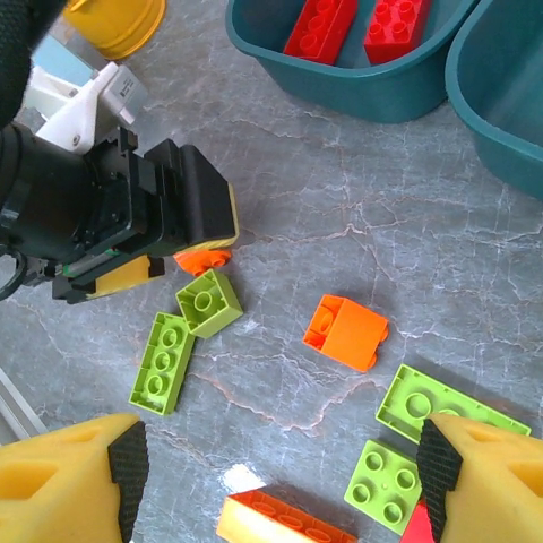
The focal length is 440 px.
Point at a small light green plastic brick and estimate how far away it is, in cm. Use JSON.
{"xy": [385, 487], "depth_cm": 20.8}
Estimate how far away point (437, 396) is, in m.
0.219
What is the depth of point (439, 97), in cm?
26.4
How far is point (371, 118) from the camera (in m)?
0.288
